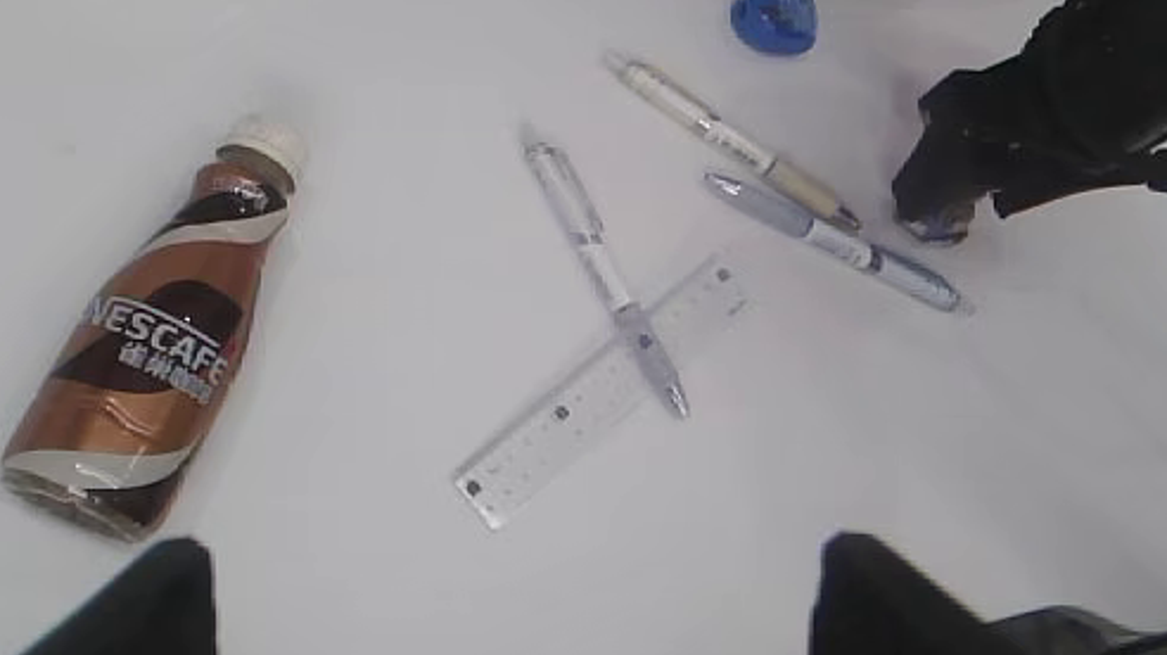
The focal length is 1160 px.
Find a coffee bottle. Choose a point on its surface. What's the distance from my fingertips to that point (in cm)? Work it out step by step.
Where the fingertips would meet: pixel (517, 618), depth ~ 12.0 cm
Coffee bottle: pixel (160, 354), depth ~ 39.7 cm
Ahead = object depth - fingertip depth = 39.7 - 12.0 = 27.7 cm
Right of the fingertips ~ -11.6 cm
Down from the fingertips ~ -1.7 cm
Total distance = sqrt(ahead**2 + right**2 + down**2) = sqrt(27.7**2 + (-11.6)**2 + (-1.7)**2) = 30.1 cm
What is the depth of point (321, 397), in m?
0.47
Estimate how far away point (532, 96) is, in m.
0.54
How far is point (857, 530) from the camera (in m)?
0.52
